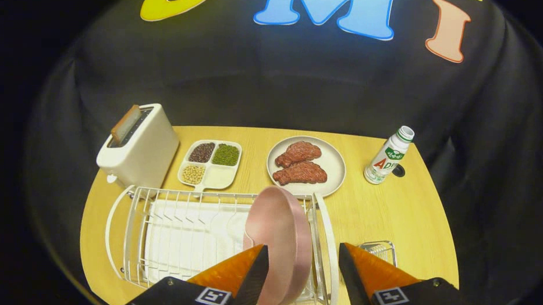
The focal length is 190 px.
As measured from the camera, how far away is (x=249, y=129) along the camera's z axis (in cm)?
61.9

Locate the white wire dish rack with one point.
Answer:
(180,233)

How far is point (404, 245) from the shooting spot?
0.310 metres

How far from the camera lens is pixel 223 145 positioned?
541 millimetres

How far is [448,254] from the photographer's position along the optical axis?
0.259 m

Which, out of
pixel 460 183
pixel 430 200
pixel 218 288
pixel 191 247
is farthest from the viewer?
pixel 460 183

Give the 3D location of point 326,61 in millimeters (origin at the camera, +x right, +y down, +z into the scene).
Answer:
(129, -279, 437)

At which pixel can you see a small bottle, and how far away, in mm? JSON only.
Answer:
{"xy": [389, 155], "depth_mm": 364}

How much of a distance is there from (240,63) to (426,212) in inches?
27.25

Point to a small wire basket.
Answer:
(380, 250)

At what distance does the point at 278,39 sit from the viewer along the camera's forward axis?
0.401 metres

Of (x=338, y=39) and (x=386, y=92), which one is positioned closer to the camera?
(x=338, y=39)

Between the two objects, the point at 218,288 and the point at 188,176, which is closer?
the point at 218,288

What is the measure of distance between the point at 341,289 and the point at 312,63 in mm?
608

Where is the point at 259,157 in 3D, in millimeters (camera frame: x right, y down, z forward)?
(-33, 14, 525)

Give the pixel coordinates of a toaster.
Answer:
(139, 146)

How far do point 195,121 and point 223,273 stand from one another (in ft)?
2.043

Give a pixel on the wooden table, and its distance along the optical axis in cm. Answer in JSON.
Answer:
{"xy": [395, 216], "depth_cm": 37.2}

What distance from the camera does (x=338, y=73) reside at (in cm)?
45.7

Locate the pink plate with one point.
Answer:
(277, 245)

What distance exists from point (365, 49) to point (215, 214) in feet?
1.924

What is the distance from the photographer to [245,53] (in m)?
0.439

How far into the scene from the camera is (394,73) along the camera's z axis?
41.8 cm
